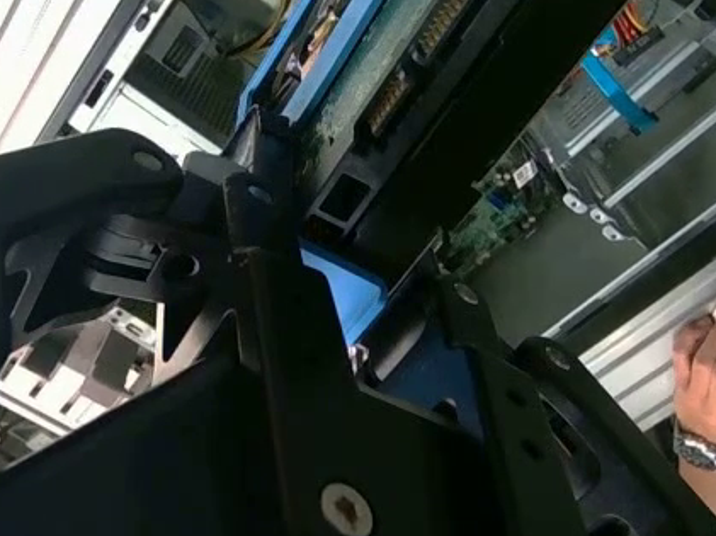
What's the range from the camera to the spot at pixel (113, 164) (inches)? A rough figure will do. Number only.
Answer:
4
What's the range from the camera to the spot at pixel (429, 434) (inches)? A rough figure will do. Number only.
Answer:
3
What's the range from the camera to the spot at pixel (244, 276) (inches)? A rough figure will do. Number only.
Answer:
4
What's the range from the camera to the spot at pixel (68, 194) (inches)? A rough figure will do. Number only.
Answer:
4
